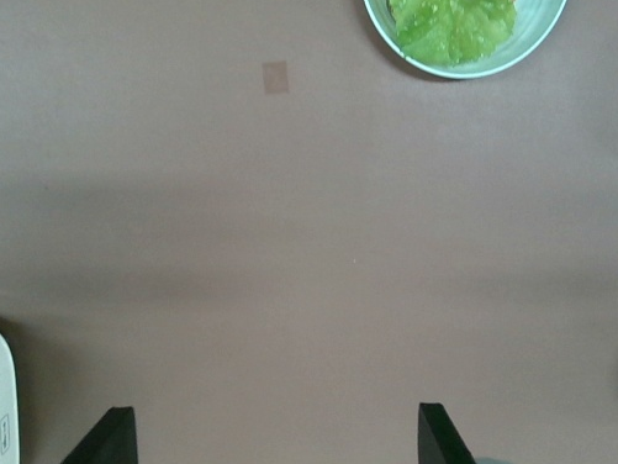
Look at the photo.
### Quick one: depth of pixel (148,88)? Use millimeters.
Around 454mm

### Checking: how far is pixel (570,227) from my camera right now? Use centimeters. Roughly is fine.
Around 50cm

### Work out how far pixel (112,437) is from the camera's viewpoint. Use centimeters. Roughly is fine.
Around 13cm

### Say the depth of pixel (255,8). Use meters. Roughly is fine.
Around 0.44m

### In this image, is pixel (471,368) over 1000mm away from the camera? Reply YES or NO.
NO

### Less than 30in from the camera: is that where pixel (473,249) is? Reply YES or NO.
YES

